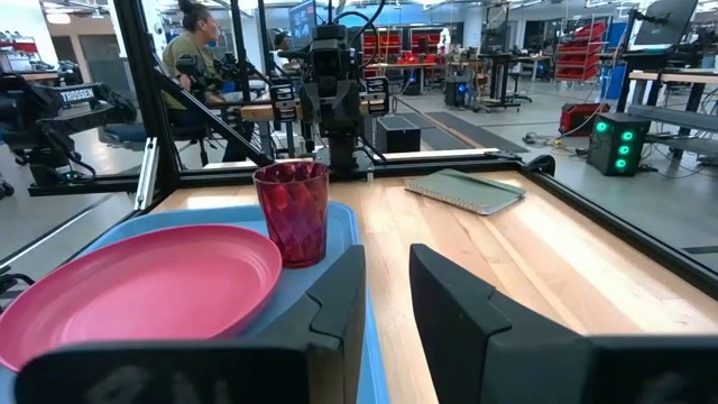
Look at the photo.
the point at x=165, y=148 depth from viewpoint = 737 millimeters
distant one of the point at x=681, y=300, the point at x=51, y=38 = The point at x=51, y=38
further back: the point at x=397, y=244 or the point at x=95, y=30 = The point at x=95, y=30
